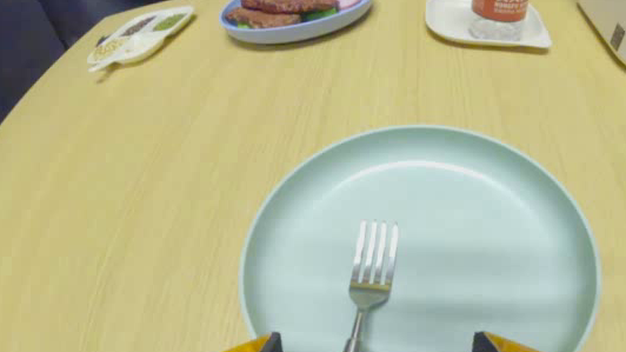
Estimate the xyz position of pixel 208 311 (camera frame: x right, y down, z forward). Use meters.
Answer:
(-0.067, 0.093, 0.212)

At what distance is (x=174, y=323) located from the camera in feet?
0.689

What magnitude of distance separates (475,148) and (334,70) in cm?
18.5

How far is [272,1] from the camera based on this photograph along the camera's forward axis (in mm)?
417

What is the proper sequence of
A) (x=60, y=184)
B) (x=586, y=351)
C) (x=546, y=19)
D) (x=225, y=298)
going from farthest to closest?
(x=546, y=19) > (x=60, y=184) > (x=225, y=298) > (x=586, y=351)

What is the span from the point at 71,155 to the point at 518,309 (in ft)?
1.446

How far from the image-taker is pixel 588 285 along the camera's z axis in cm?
15.6

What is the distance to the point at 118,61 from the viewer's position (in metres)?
0.462

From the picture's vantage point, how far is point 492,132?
266mm

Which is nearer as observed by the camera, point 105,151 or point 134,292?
point 134,292

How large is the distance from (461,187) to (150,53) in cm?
44.9

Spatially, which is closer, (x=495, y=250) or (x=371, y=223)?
(x=495, y=250)

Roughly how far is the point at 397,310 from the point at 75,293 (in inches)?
9.42

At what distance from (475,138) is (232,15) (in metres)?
0.359

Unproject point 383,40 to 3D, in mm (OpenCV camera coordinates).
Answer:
(71, -170, 384)

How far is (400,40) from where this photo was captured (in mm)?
379

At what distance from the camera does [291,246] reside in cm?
22.3

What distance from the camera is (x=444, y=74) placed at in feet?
1.066

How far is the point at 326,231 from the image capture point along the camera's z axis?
0.228 m

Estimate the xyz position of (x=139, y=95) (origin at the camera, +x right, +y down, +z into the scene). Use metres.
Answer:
(-0.209, -0.106, 0.406)

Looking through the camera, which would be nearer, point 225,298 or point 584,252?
point 584,252

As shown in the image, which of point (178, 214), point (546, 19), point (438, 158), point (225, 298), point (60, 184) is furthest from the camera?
point (546, 19)

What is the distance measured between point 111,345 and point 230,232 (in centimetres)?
13.0
